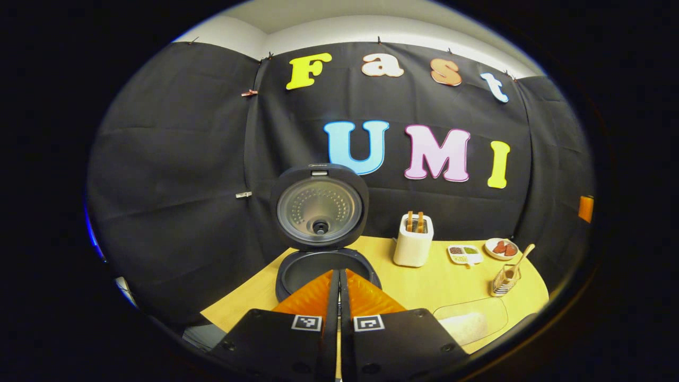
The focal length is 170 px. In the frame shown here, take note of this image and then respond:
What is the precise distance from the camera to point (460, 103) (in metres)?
0.625

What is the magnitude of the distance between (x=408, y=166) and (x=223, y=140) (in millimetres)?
990

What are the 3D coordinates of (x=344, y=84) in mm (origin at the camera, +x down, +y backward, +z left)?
(-689, -763, -4)

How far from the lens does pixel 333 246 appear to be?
0.439 m

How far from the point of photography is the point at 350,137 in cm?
82.5

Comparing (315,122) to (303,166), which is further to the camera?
(315,122)

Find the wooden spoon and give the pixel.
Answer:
[525,254]

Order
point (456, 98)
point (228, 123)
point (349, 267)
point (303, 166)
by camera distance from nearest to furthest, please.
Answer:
point (303, 166)
point (349, 267)
point (456, 98)
point (228, 123)

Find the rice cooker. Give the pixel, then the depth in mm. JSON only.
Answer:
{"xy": [327, 265], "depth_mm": 423}

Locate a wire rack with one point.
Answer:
[504,278]

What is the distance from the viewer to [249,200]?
93.6 centimetres

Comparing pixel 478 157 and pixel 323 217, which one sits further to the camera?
pixel 478 157

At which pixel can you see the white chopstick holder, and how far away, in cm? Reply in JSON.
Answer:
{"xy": [414, 246], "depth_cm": 53.3}

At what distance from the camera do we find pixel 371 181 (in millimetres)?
853

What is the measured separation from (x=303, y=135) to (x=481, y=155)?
38.91 inches

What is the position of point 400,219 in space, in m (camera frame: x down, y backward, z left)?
(0.148, -0.859, -0.298)

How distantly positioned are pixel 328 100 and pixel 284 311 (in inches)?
38.94

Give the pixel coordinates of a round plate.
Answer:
[501, 249]

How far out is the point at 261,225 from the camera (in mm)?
971

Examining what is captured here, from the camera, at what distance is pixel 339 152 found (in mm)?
856

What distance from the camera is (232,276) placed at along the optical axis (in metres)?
0.725

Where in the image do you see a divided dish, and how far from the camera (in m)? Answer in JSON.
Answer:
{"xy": [463, 253], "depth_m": 0.565}

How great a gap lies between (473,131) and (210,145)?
137.2cm
